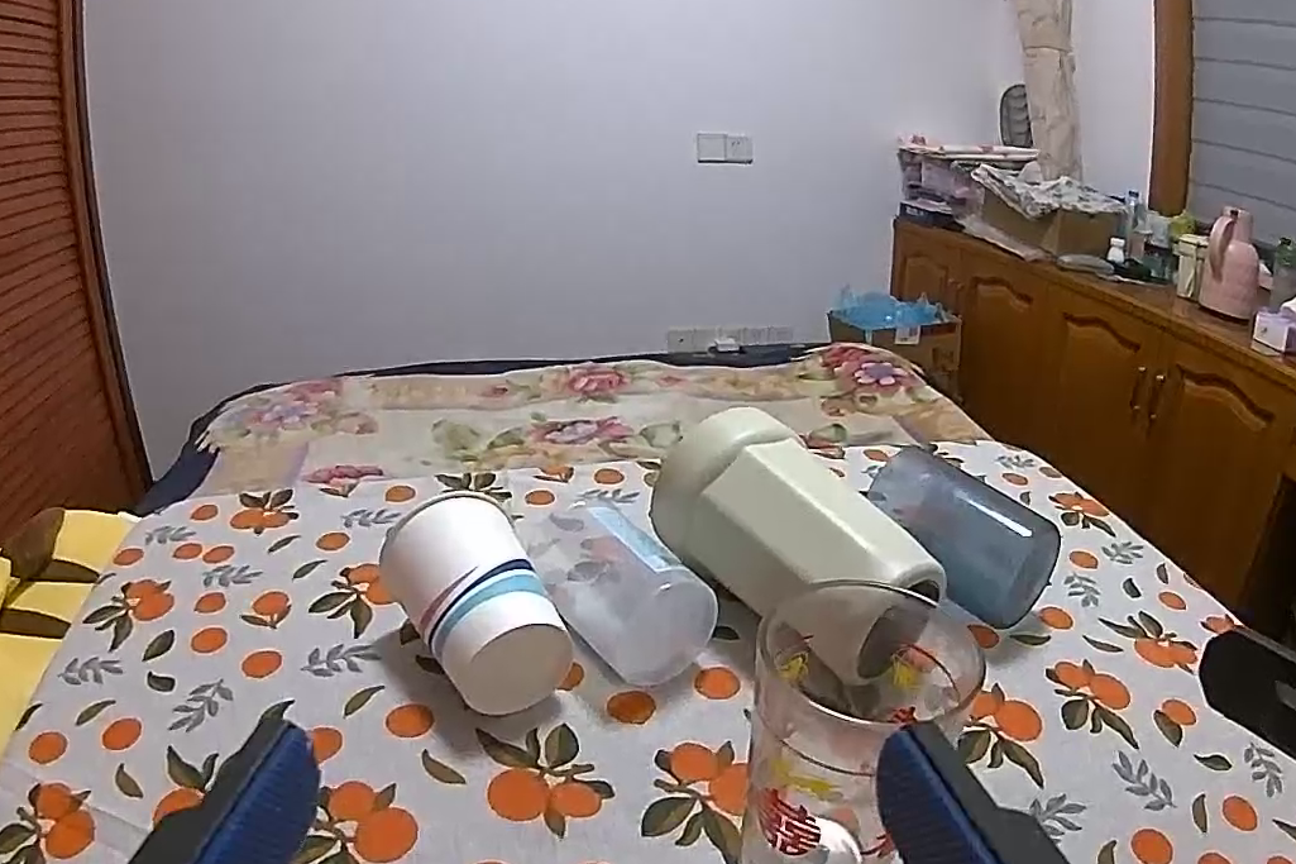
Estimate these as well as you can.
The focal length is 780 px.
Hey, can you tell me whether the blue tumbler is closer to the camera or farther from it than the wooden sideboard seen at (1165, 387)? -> closer
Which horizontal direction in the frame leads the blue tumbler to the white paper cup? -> left
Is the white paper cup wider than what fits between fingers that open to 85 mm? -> Nope
